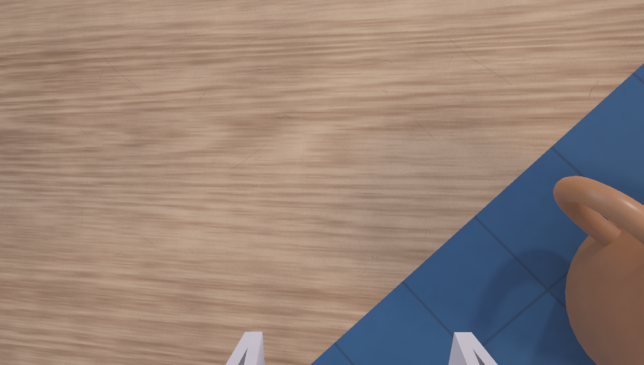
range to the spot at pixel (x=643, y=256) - 15 centimeters
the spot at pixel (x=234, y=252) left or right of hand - left
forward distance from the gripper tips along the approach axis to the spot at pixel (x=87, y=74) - 18 centimeters
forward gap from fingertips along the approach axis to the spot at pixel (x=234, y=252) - 11 centimeters
